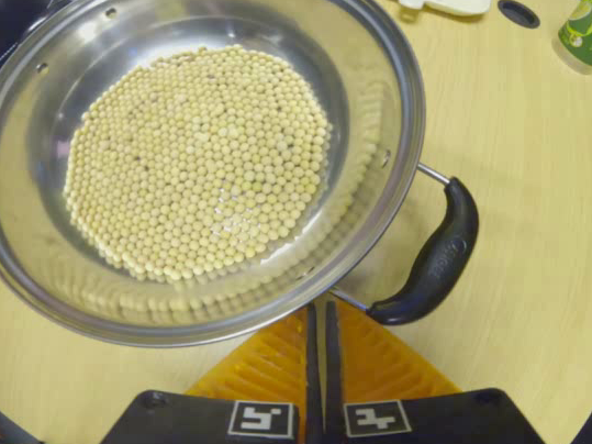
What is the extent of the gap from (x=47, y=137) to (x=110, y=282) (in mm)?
127

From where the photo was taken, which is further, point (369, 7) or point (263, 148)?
point (263, 148)

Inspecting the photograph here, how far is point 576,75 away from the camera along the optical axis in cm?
24.8

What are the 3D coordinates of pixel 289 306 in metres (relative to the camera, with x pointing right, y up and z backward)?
(-0.003, -0.034, -0.121)

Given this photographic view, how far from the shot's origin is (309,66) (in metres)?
0.198

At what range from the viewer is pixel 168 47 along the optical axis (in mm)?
211

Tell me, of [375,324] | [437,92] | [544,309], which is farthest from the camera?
[437,92]

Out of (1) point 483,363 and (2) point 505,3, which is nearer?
(1) point 483,363

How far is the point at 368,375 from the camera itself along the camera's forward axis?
0.100m

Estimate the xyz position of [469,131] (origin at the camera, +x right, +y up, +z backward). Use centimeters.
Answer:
(13.1, 7.4, -23.3)

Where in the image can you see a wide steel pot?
(49, 96)

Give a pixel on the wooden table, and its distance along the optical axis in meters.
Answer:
[544,184], 0.218 meters

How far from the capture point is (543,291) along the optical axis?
0.196 metres

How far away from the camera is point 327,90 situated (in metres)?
0.194

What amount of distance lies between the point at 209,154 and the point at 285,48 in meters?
0.093

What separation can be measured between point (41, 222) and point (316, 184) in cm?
17.2

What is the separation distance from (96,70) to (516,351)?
0.364 meters

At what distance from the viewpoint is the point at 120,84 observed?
210mm

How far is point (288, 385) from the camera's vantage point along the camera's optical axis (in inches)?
3.76
